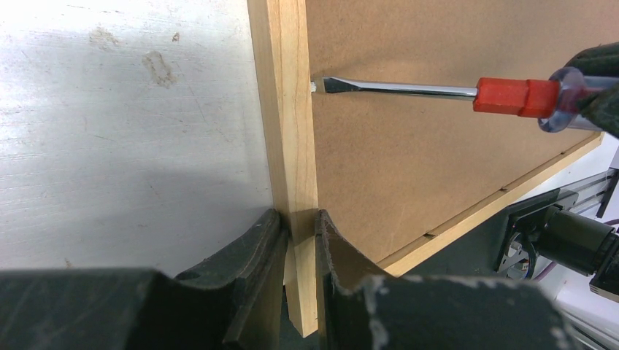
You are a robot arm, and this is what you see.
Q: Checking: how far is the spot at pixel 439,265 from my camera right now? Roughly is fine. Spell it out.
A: twenty-seven centimetres
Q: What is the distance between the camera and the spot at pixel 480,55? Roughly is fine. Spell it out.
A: nineteen centimetres
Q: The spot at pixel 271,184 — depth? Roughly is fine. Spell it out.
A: fourteen centimetres
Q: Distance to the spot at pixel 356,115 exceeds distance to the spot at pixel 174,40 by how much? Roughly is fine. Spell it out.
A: five centimetres
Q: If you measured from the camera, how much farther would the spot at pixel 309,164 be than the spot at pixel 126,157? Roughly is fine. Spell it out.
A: three centimetres
